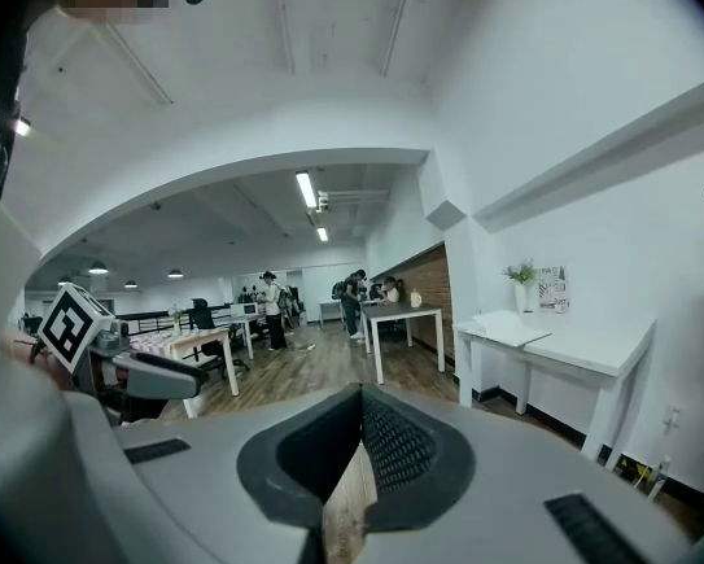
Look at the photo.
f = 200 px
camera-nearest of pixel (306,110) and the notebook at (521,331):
the notebook at (521,331)
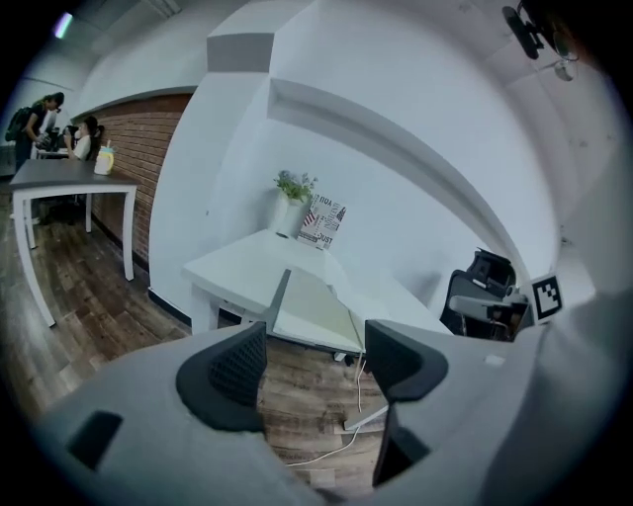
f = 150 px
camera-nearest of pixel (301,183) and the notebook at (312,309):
the notebook at (312,309)
